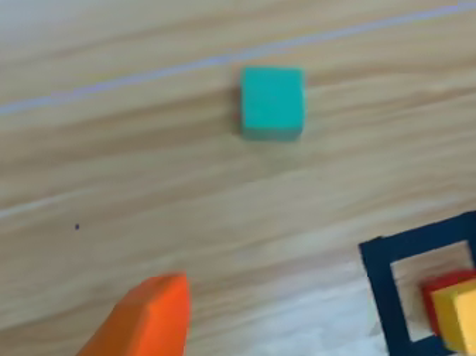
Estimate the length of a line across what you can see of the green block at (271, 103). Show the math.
Actual size ≈ 4.1 cm
Edge pixels: (240, 103), (304, 103)
Apparent size = 304 - 240 = 64 px
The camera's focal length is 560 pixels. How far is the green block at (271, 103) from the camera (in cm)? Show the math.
Distance = focal length · actual size / apparent size = 560 · 4.1 / 64 = 35.9 cm
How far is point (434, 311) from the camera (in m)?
0.424
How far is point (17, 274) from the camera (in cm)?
37.9
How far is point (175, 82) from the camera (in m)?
0.392
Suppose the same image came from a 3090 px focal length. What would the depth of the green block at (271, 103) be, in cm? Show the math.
Distance = focal length · actual size / apparent size = 3090 · 4.1 / 64 = 198.0 cm
